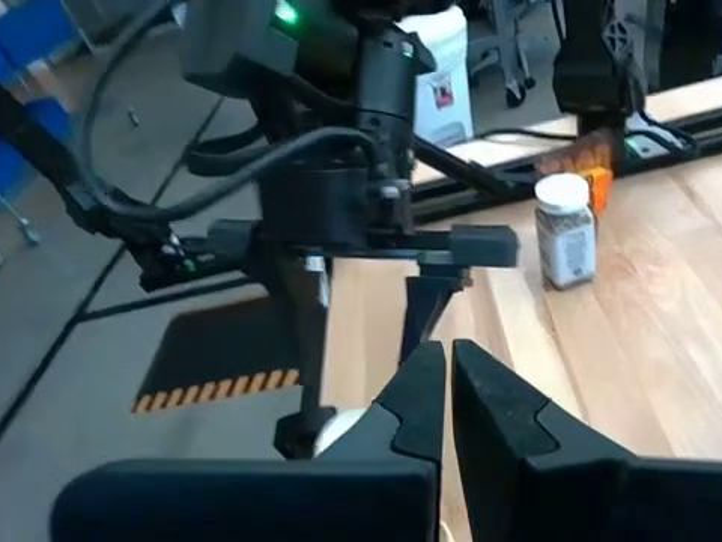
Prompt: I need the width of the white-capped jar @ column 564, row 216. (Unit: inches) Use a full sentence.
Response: The true width of the white-capped jar @ column 564, row 216 is 2.0 inches.

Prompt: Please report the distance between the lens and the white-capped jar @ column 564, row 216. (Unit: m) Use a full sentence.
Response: The estimated depth of the white-capped jar @ column 564, row 216 from the camera is 0.430 metres.

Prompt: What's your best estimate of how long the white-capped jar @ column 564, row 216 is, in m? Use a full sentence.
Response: The longest visible dimension of the white-capped jar @ column 564, row 216 is 0.110 metres.

